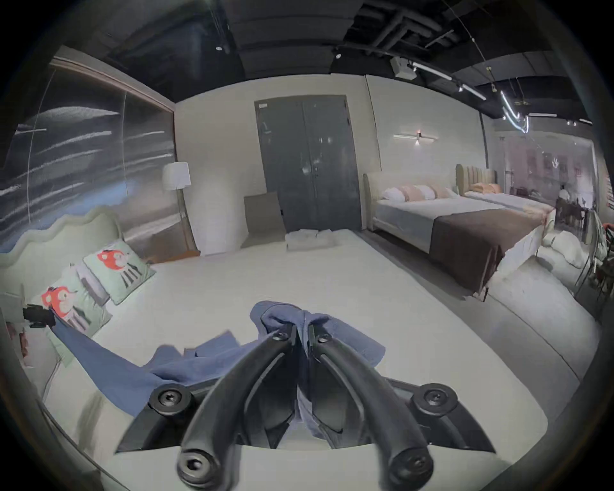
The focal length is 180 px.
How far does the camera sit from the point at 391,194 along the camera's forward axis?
2372mm

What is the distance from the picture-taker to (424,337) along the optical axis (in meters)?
0.360

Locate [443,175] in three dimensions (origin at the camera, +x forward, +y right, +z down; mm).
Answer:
(2731, 2664, -1379)

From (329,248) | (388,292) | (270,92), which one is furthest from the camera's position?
(270,92)

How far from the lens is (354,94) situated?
222.9 cm

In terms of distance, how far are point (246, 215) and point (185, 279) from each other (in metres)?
1.097

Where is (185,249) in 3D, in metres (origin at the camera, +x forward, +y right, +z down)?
(2.331, -1.812, 0.049)

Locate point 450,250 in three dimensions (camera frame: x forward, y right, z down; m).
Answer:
(1.215, 1.198, 0.033)

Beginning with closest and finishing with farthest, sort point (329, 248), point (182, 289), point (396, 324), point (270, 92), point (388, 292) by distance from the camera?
point (396, 324)
point (388, 292)
point (182, 289)
point (329, 248)
point (270, 92)

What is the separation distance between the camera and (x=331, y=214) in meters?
2.887

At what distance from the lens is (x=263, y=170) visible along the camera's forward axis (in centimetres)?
251.8

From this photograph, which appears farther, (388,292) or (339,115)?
(339,115)

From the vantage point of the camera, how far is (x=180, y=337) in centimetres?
45.0

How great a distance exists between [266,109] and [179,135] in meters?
1.476

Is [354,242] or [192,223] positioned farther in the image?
[192,223]

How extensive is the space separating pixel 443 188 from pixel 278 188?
2.768m

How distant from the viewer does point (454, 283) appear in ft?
3.943

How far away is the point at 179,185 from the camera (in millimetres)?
1759

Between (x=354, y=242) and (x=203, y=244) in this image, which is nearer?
(x=354, y=242)

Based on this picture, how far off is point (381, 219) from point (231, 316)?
95.96 inches

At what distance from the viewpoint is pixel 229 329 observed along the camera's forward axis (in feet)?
1.607

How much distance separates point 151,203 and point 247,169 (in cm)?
143.6

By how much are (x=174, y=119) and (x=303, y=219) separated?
9.334 ft
